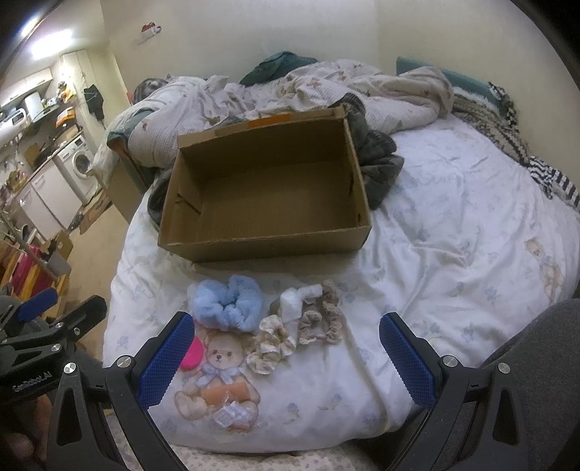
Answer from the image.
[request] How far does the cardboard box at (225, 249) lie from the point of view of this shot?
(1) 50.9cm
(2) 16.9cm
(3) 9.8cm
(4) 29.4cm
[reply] (4) 29.4cm
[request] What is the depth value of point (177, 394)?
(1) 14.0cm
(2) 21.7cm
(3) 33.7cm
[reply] (2) 21.7cm
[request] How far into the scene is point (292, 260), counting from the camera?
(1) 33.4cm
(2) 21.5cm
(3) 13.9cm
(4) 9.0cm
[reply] (1) 33.4cm
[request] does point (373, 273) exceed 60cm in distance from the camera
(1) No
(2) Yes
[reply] (1) No
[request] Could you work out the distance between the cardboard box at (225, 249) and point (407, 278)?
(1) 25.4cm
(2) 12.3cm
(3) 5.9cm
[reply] (1) 25.4cm
